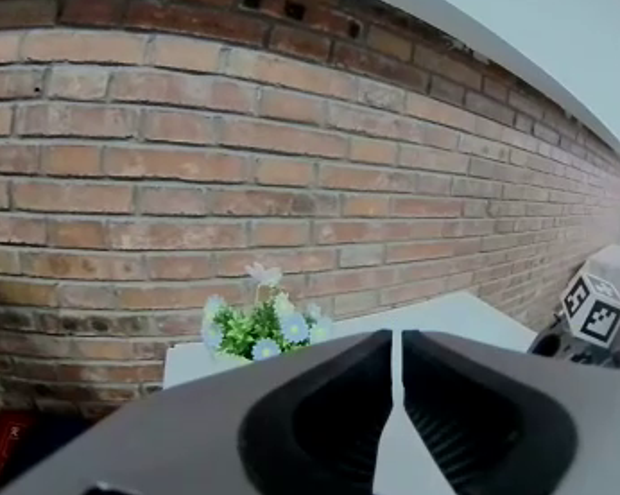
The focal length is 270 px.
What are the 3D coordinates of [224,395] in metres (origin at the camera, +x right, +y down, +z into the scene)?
(-0.026, 0.043, 0.078)

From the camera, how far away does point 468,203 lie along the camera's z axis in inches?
25.78

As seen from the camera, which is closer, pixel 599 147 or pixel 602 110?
pixel 602 110

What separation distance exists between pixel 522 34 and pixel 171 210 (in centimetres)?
79.9

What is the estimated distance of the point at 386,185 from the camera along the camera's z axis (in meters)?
0.557

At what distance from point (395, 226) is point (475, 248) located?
33.7cm

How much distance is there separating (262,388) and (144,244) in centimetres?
47.4

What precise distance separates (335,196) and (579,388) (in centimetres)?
50.8

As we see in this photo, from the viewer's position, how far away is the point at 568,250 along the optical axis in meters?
1.021

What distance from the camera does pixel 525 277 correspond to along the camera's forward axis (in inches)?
35.80

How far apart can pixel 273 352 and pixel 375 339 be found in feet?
0.959

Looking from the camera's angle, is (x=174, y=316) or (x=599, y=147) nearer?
(x=174, y=316)

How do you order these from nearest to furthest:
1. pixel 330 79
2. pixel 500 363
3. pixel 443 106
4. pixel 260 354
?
pixel 500 363
pixel 260 354
pixel 330 79
pixel 443 106

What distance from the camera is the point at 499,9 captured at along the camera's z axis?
31.7 centimetres

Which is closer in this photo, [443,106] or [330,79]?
[330,79]

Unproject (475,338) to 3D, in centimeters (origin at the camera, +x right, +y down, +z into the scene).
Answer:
(38.0, 23.3, 56.3)

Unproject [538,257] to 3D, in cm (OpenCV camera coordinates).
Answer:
(96.1, 8.1, 90.0)

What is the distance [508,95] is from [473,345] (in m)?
0.840

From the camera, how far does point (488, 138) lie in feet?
1.954

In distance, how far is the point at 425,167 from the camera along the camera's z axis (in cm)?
57.1

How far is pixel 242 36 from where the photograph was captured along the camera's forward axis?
0.378 metres

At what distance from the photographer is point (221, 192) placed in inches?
18.56

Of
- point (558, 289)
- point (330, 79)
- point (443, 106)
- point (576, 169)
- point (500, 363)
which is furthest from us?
point (558, 289)
